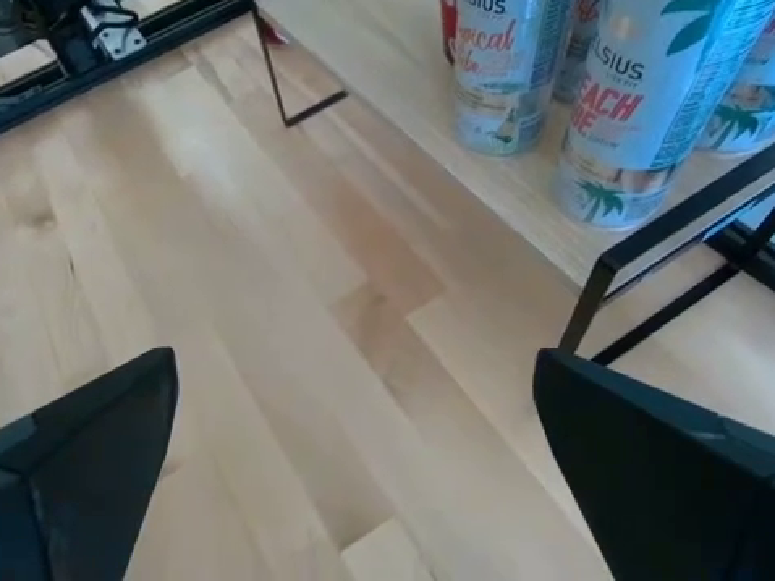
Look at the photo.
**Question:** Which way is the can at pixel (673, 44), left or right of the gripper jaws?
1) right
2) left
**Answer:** 1) right

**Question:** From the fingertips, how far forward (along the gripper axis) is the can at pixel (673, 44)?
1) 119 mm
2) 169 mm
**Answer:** 1) 119 mm

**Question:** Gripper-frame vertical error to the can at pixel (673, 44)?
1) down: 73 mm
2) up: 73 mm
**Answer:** 2) up: 73 mm

